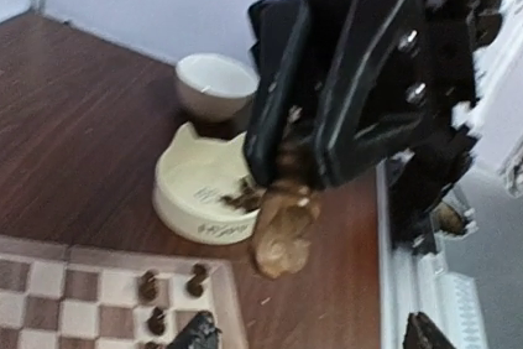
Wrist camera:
how far forward must the claw go to be level with the board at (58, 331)
Roughly is fine. Reply in plain English. -> Roughly 0.09 m ahead of the tips.
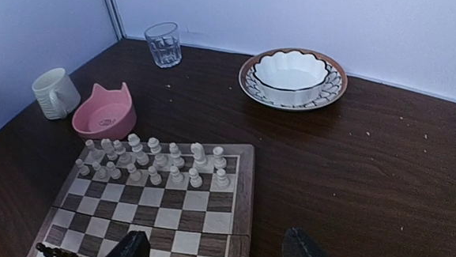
how far forward must the claw go to be level with the board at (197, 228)
Roughly is fine. Reply in plain English. -> Roughly 0.14 m ahead of the tips.
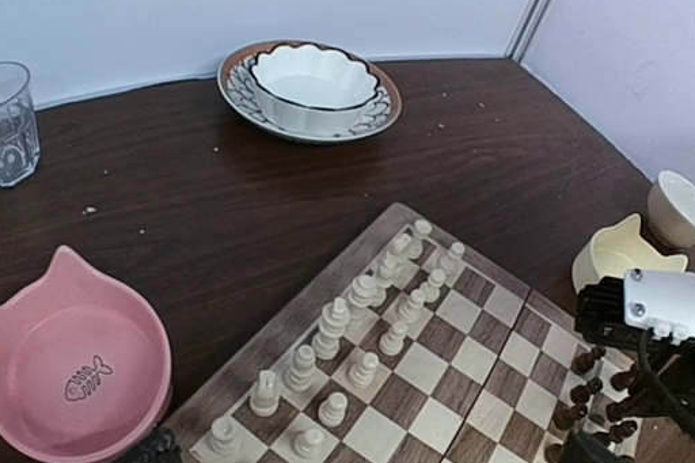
how far forward must the claw go to be level with the pink cat-eared bowl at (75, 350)
Roughly is fine. Reply in plain English. -> Roughly 0.13 m ahead of the tips.
